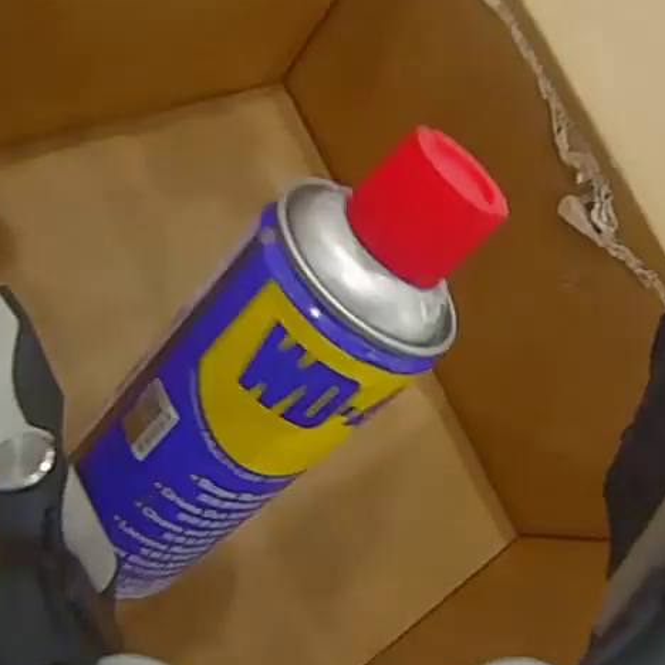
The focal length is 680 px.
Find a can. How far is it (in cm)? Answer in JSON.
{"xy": [327, 316], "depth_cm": 16.7}
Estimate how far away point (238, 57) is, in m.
0.33
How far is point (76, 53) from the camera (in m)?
0.26
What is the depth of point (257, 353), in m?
0.18
